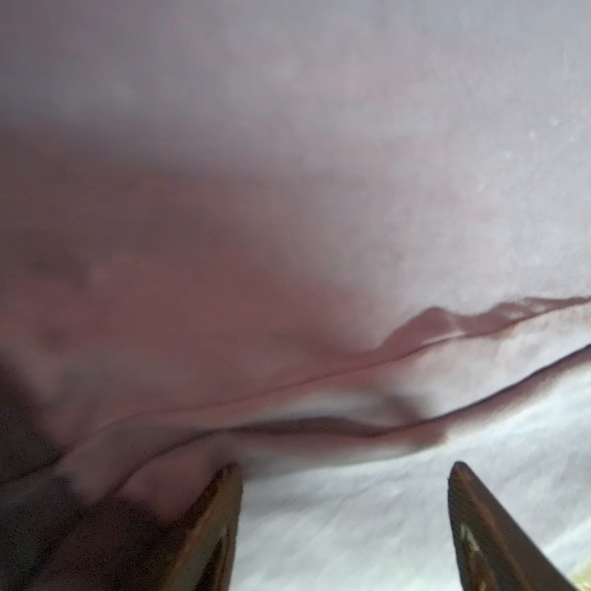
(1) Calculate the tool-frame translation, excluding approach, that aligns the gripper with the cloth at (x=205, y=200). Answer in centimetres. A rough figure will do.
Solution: left by 3 centimetres, up by 7 centimetres
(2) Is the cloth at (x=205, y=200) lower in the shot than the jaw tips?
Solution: no
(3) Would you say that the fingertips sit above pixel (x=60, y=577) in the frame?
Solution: yes
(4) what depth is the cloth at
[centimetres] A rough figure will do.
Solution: ~8 centimetres
